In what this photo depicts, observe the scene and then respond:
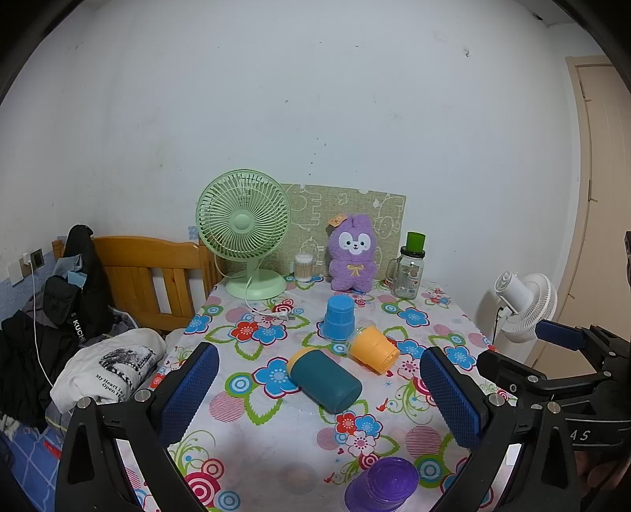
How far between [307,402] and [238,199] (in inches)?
16.34

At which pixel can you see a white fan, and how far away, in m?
(524, 307), 0.648 m

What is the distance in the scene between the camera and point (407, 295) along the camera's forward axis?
0.661 meters

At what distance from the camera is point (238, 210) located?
19.10 inches

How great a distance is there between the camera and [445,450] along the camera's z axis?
0.240 m

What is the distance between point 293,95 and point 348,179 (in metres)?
0.312

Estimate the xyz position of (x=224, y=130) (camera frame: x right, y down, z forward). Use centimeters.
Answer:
(-27.9, -43.1, 59.3)

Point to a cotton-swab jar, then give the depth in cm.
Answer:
(304, 268), 72.7 cm

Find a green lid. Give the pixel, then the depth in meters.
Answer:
(415, 242), 0.616 meters

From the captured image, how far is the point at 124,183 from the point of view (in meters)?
0.614

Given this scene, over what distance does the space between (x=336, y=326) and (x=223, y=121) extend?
2.154 ft

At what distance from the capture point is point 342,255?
674mm

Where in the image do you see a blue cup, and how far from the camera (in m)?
[339,318], 0.460 m

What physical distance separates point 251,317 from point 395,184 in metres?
0.564

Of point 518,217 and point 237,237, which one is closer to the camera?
point 237,237

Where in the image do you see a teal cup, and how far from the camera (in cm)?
(326, 380), 32.1 cm

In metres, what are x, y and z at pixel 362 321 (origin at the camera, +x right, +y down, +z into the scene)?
(0.104, 0.110, 0.555)

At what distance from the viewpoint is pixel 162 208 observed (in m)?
0.665

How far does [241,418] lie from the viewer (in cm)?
29.3

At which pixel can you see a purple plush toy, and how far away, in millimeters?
(351,258), 667 millimeters

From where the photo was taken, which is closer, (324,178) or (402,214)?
(324,178)

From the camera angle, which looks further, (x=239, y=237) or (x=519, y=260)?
(x=519, y=260)

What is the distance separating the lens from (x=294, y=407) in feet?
1.062
